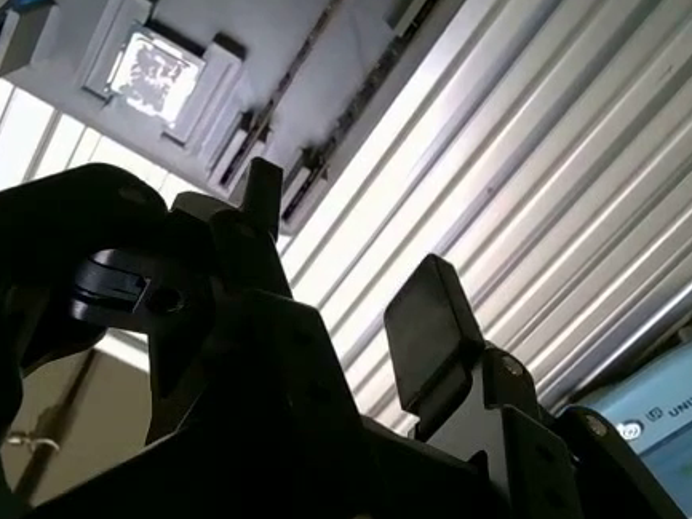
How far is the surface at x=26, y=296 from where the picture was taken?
Somewhere near 81mm.
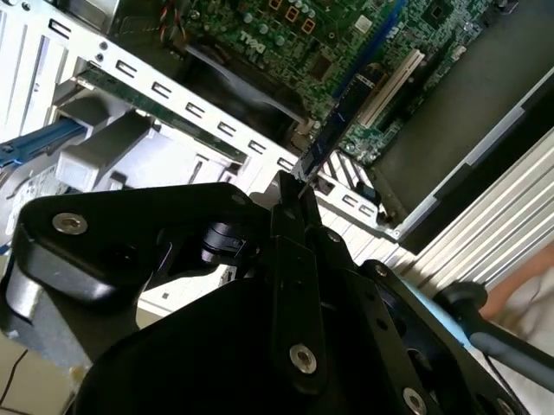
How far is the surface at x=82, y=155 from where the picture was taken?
Somewhere near 259mm.
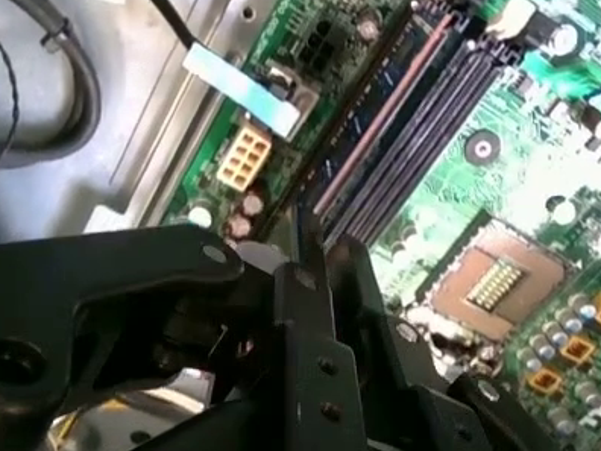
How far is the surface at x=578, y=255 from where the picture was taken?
Somewhere near 220mm.
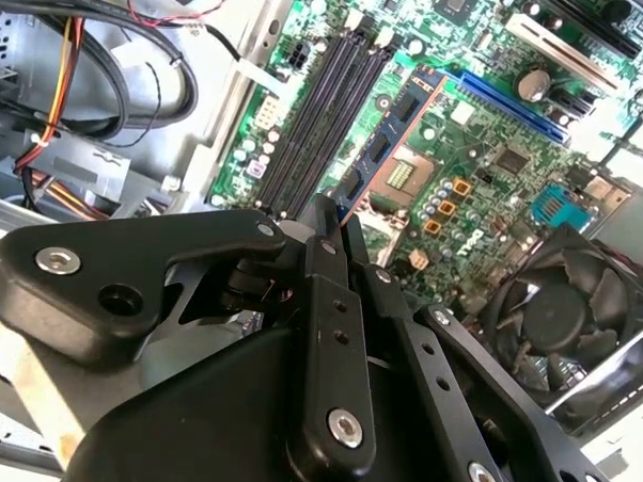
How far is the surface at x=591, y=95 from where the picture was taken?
Somewhere near 282mm.
